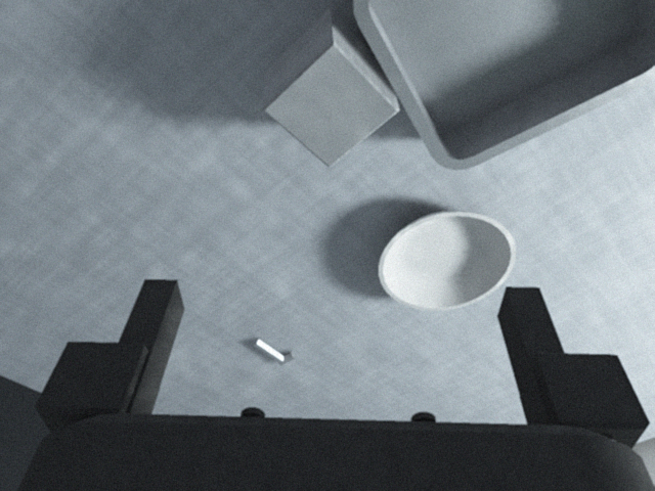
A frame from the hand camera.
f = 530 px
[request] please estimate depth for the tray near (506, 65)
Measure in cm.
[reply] About 26.4 centimetres from the camera.
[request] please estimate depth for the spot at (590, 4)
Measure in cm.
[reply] About 24.6 centimetres from the camera.
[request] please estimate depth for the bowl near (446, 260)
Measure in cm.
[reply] About 35.0 centimetres from the camera.
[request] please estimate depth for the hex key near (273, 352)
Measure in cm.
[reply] About 41.0 centimetres from the camera.
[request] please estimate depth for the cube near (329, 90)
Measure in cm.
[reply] About 22.7 centimetres from the camera.
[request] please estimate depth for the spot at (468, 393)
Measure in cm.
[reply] About 46.4 centimetres from the camera.
